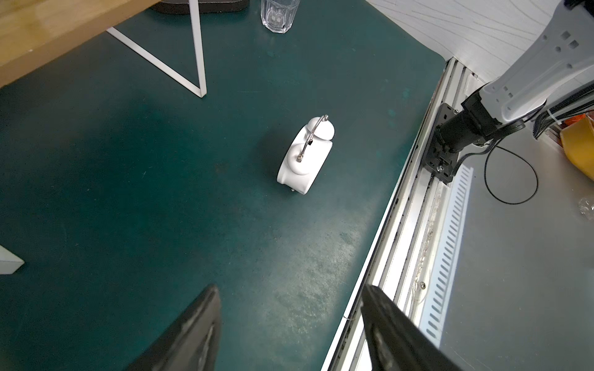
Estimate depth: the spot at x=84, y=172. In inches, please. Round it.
Around 10 in.
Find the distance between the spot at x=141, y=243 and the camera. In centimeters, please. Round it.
Around 25 cm.
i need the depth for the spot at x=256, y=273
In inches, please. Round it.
Around 11 in.
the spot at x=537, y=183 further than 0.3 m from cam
Yes.
